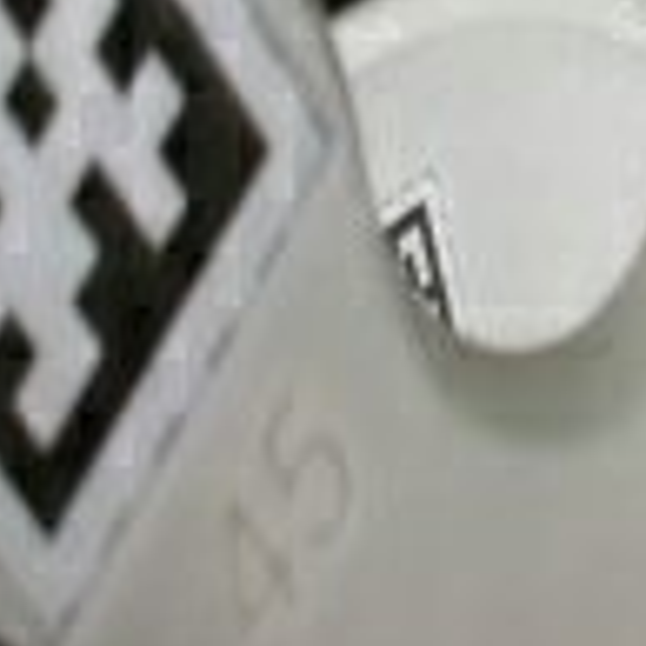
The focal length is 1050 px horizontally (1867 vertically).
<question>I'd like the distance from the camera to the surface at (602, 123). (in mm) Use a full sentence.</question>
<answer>In this image, the depth of the surface at (602, 123) is roughly 223 mm.</answer>
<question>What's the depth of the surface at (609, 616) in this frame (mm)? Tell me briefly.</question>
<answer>The depth of the surface at (609, 616) is 72 mm.</answer>
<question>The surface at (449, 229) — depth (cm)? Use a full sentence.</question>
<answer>The estimated depth of the surface at (449, 229) from the camera is 22.7 cm.</answer>
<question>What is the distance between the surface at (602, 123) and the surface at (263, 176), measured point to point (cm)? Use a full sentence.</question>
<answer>The straight-line distance between the surface at (602, 123) and the surface at (263, 176) is 17.2 cm.</answer>
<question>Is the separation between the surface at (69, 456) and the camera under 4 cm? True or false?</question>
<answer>False</answer>
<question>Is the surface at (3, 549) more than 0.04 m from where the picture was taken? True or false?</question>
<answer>True</answer>
